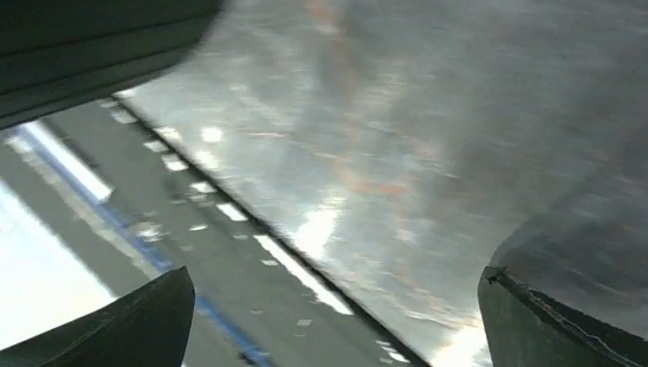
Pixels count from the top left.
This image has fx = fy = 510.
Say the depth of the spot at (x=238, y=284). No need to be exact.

About 22 cm

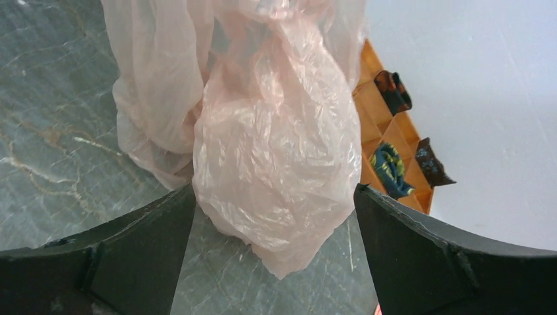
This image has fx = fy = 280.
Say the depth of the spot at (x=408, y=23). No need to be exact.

About 55 cm

